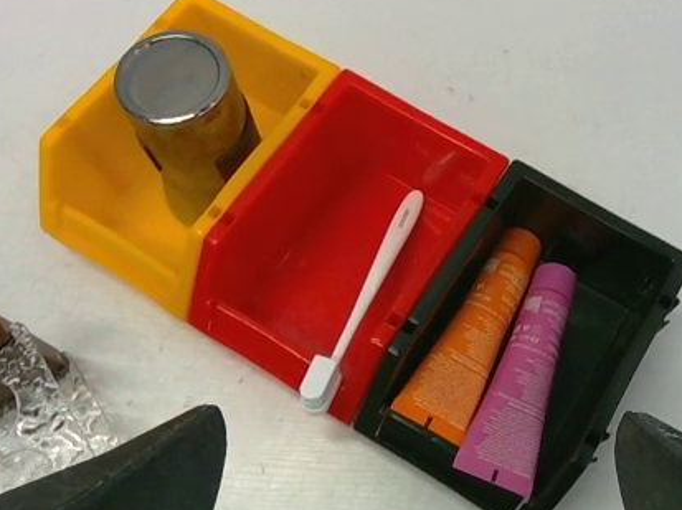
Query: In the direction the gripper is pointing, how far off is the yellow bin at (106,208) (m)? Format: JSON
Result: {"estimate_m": 0.267}
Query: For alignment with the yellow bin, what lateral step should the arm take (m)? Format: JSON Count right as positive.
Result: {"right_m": -0.215}
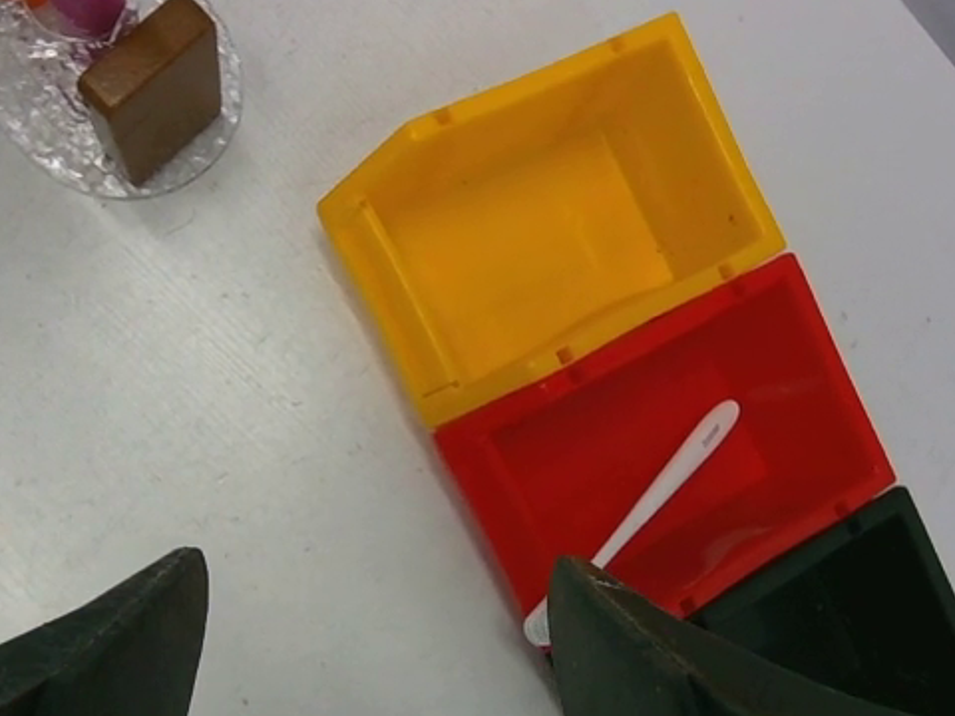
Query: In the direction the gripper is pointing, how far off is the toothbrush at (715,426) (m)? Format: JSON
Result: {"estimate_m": 0.203}
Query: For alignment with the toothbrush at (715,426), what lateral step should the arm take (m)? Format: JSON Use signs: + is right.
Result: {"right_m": 0.175}
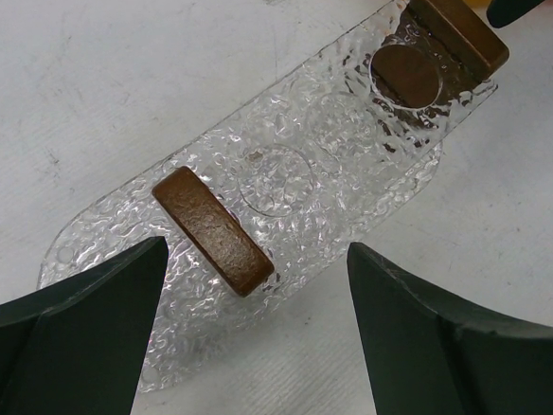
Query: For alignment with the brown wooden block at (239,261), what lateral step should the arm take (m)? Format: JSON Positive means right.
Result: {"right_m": -0.006}
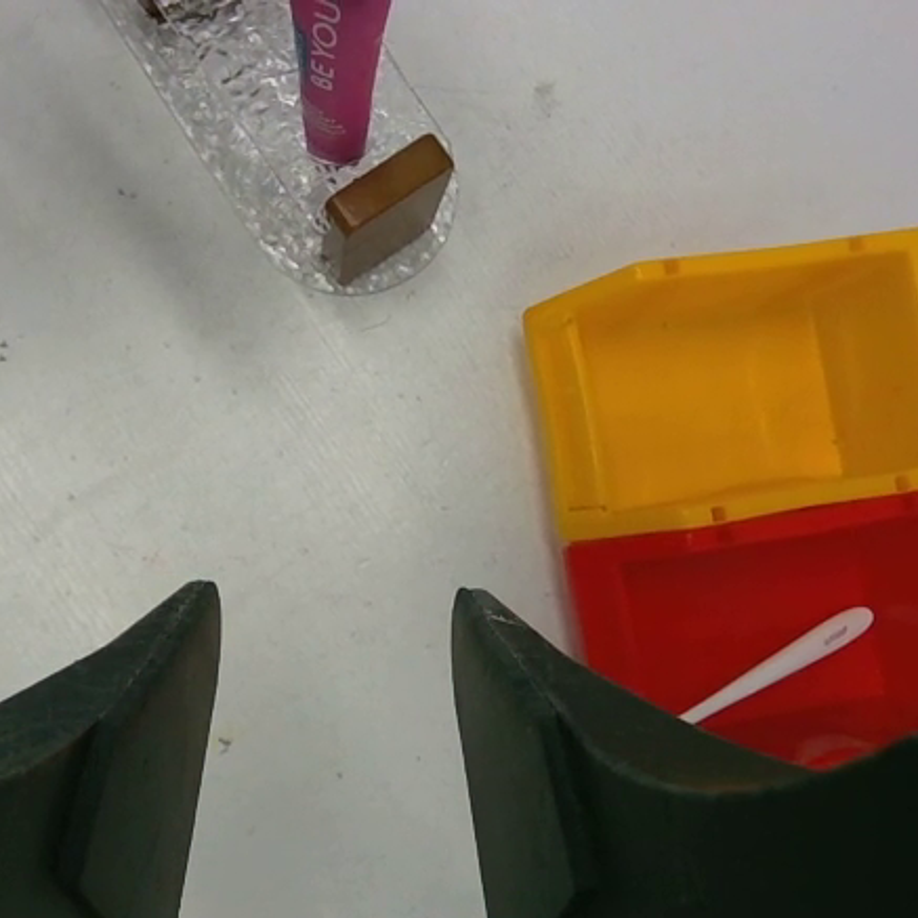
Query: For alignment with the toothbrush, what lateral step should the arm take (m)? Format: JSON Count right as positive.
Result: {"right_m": 0.264}
